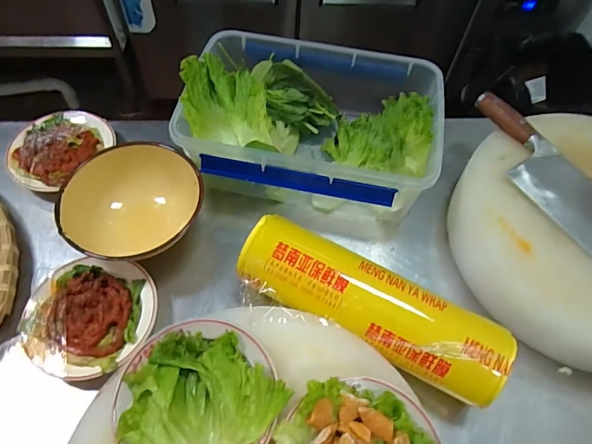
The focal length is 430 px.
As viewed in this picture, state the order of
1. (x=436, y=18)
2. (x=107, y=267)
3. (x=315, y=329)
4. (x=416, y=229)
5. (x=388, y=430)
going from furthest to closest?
(x=436, y=18) → (x=416, y=229) → (x=107, y=267) → (x=315, y=329) → (x=388, y=430)

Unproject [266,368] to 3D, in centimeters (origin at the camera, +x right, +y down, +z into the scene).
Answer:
(-2.9, 14.0, 41.3)

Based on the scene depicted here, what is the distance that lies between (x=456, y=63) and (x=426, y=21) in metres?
0.196

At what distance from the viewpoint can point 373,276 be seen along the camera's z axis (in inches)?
18.62

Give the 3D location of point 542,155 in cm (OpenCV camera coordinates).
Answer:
(32.1, -8.7, 56.0)

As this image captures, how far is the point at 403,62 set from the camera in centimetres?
61.5

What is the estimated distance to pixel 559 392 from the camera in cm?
49.8

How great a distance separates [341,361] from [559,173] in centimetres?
36.9

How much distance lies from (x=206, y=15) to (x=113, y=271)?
894 millimetres

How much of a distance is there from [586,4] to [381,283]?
1.096 metres

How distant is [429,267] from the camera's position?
58.5cm

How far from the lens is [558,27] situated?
3.735ft

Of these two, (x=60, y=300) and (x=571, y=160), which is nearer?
(x=60, y=300)

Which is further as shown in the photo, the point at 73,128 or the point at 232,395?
the point at 73,128

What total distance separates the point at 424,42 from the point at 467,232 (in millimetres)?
1031

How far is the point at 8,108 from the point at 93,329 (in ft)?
4.386

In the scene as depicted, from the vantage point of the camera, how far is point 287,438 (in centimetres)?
38.1

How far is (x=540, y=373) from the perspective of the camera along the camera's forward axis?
50.8 cm

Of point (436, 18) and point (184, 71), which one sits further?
point (436, 18)

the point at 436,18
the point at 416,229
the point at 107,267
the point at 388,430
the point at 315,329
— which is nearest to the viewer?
the point at 388,430

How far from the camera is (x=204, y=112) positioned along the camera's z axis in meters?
0.568

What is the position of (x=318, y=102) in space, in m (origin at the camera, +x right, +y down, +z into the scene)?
(0.033, -0.178, 0.641)

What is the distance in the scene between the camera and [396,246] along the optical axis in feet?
1.990
